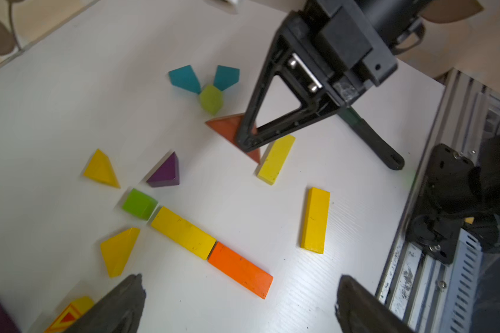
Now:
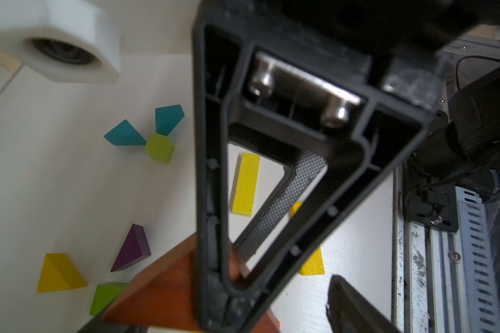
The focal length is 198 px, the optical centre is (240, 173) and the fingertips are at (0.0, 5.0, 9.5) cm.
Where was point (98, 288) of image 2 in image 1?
[133, 191]
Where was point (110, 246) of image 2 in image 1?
[149, 164]
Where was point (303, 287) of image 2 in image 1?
[299, 259]
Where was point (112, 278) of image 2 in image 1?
[144, 189]
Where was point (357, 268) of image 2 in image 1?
[351, 260]
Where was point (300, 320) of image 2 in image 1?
[289, 284]
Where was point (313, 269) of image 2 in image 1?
[314, 246]
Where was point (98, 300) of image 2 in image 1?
[130, 203]
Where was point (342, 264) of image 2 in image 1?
[339, 251]
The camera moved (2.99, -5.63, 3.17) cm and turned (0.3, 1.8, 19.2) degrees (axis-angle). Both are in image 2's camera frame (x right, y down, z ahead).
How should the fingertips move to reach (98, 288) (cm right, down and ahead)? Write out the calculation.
In image 1: (133, 191)
Lens distortion: small, but non-square pixels can throw off triangulation
Depth ≈ 23.5 cm
Right of the camera ≈ -16.8 cm
Down from the camera ≈ 12.8 cm
From the fingertips = (right, down, depth) - fingertips = (-16.8, 12.8, 23.5) - (0.0, 5.0, 9.5) = (-16.8, 7.8, 14.0) cm
If I closed now, would that point be between the fingertips? no
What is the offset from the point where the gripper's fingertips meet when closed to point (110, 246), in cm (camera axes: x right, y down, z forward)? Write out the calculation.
In image 1: (149, 164)
Lens distortion: small, but non-square pixels can throw off triangulation
Depth ≈ 27.8 cm
Right of the camera ≈ -18.2 cm
Down from the camera ≈ 9.6 cm
From the fingertips = (right, down, depth) - fingertips = (-18.2, 9.6, 27.8) - (0.0, 5.0, 9.5) = (-18.2, 4.6, 18.3) cm
If I closed now, would that point be between the fingertips? no
